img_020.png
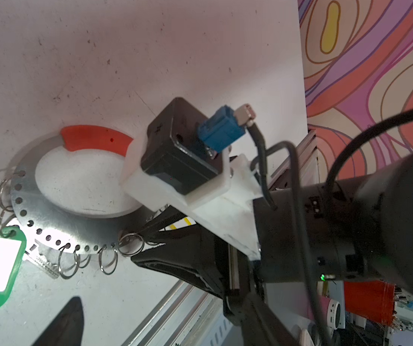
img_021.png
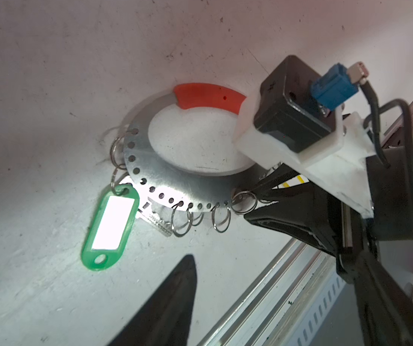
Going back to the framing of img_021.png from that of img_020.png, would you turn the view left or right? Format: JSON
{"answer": "left"}
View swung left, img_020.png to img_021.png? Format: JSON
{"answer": "yes"}
